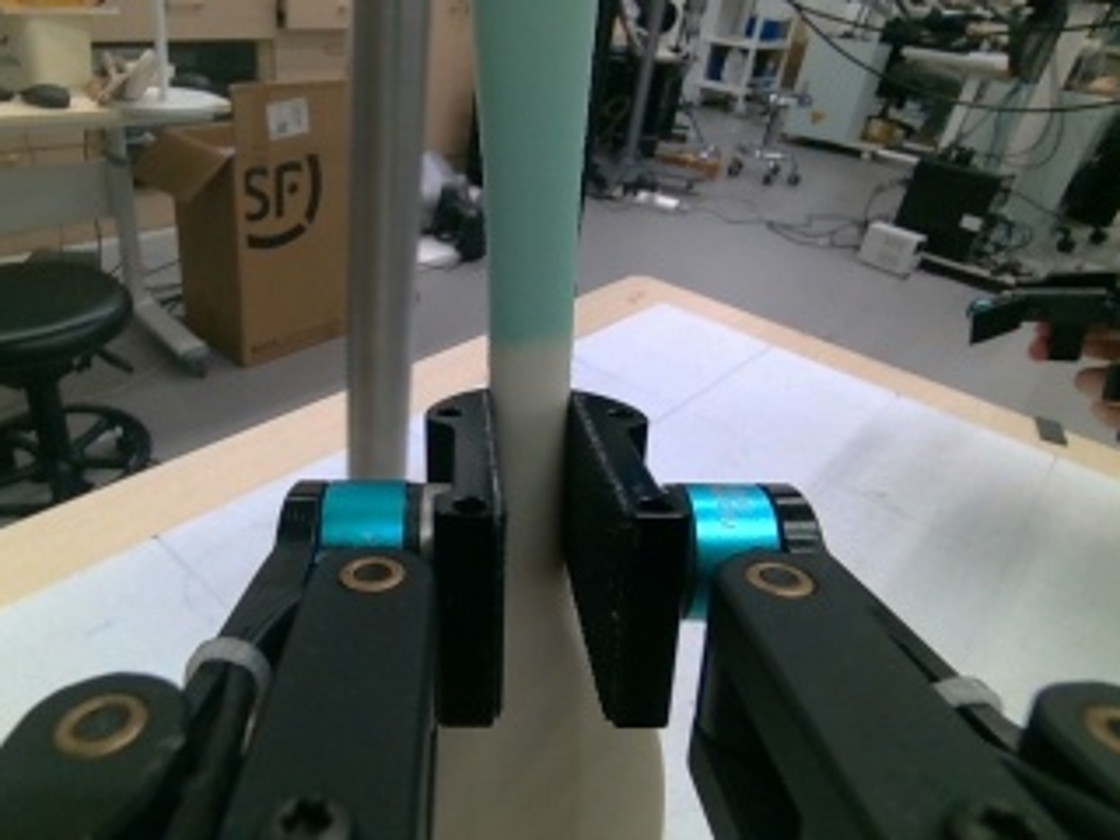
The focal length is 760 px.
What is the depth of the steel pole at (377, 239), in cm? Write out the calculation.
Actual span: about 1.8 cm
Edges: (348, 239), (418, 240)
Apparent span = sqrt((418 - 348)^2 + (240 - 239)^2) = 70 px
Distance = focal length * actual span / apparent span = 760 * 1.8 / 70 = 19.5 cm
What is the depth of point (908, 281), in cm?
282.9
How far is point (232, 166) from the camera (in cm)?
163.1
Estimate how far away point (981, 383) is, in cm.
218.8
